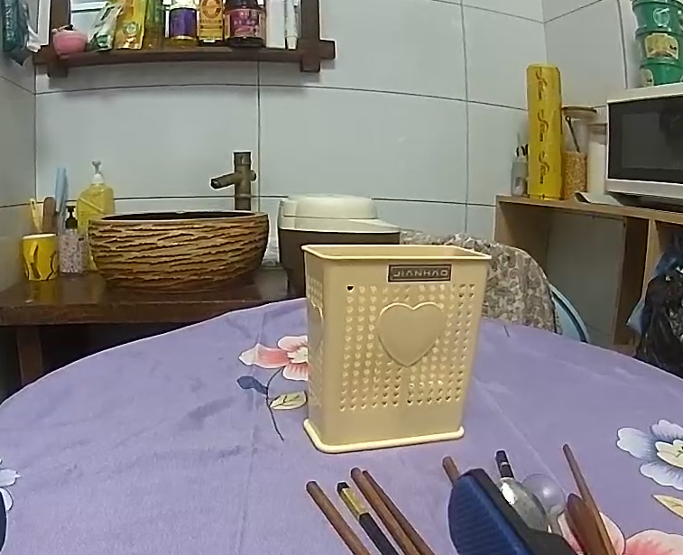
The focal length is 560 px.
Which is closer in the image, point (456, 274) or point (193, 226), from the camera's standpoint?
point (456, 274)

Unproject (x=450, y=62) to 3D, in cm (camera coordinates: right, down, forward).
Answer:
(33.6, -61.8, 151.0)

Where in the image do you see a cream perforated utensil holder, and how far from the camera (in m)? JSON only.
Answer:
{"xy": [393, 346], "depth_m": 0.421}

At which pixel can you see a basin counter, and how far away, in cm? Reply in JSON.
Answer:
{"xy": [68, 303], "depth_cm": 92.3}

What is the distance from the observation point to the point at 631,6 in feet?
3.99

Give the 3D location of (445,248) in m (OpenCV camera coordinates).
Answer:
(0.093, -0.026, 0.488)

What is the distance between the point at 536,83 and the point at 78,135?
122.1 cm

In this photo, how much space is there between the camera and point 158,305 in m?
0.95

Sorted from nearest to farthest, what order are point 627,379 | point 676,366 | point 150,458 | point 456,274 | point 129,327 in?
1. point 150,458
2. point 456,274
3. point 627,379
4. point 676,366
5. point 129,327

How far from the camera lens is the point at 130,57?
1236 millimetres

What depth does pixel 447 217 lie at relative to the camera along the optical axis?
1576 mm

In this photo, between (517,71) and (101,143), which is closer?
(101,143)

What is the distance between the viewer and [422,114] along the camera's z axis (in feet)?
4.96

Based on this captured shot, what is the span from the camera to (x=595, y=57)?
4.445 ft

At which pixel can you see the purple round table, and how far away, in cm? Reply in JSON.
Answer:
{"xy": [152, 526], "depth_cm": 30.4}

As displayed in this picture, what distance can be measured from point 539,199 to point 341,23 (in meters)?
0.70

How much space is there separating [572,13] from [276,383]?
57.30 inches

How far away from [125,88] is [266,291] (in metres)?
0.71

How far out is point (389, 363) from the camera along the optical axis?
42.4 cm

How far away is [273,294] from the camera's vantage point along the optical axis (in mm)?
1031
